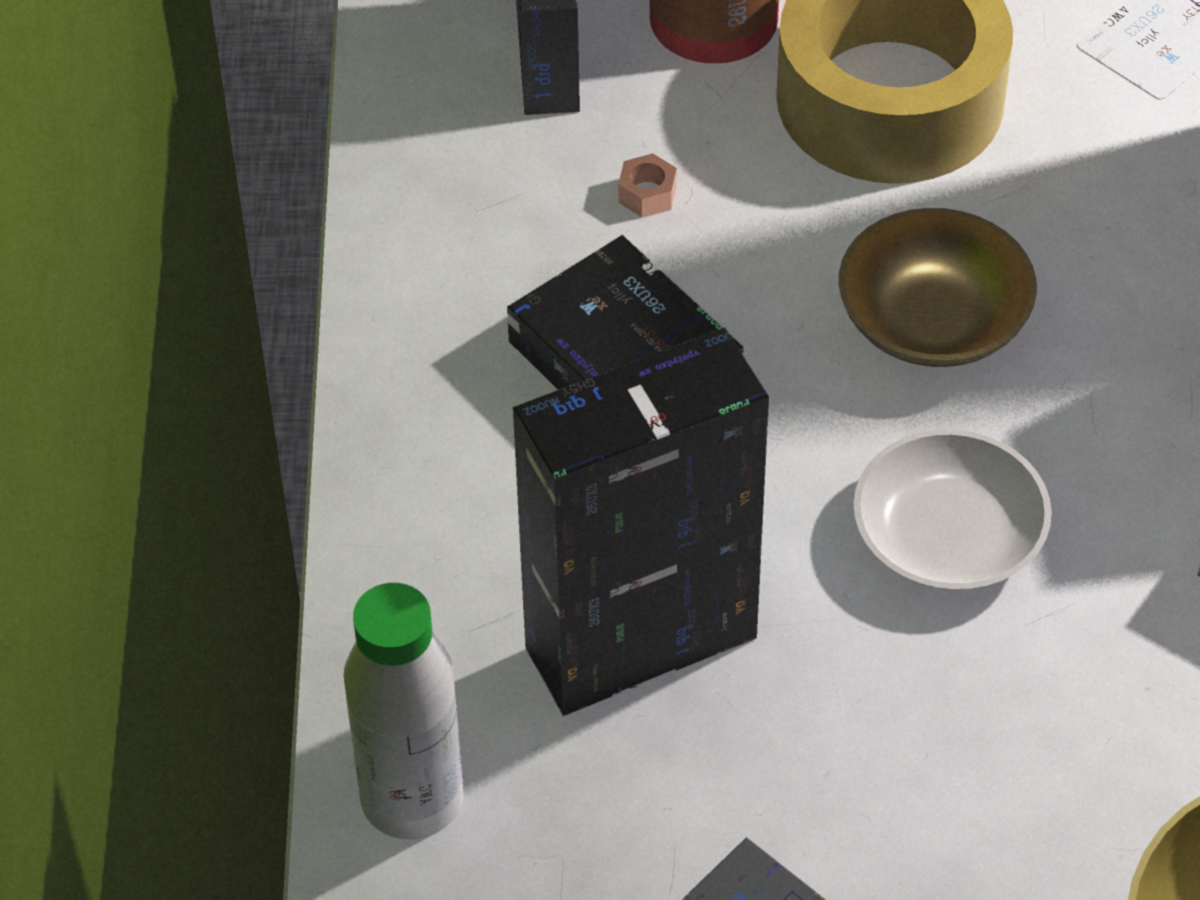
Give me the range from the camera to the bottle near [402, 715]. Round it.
4 feet
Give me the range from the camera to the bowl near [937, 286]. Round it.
5 feet
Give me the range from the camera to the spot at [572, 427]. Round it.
4 feet
